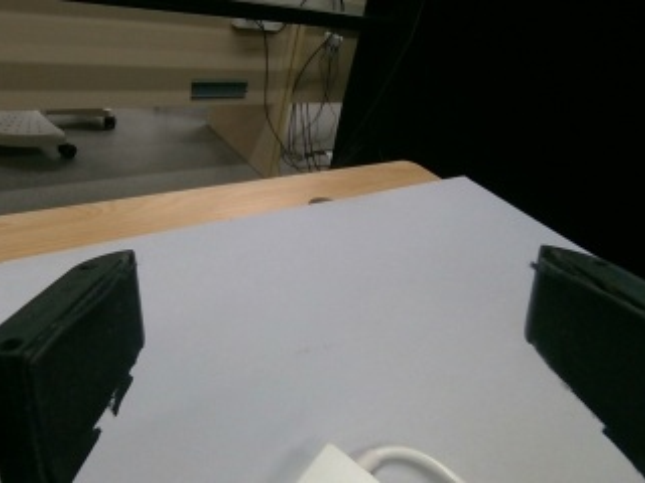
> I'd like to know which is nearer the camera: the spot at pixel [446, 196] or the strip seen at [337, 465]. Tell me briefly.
The strip seen at [337, 465].
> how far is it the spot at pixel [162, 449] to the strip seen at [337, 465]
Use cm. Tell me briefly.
approx 9.8 cm
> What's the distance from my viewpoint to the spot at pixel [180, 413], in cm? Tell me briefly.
Maybe 25.8 cm.
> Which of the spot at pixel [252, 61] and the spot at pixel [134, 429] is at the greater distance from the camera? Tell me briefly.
the spot at pixel [252, 61]
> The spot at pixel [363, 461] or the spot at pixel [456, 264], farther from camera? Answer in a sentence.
My answer is the spot at pixel [456, 264].
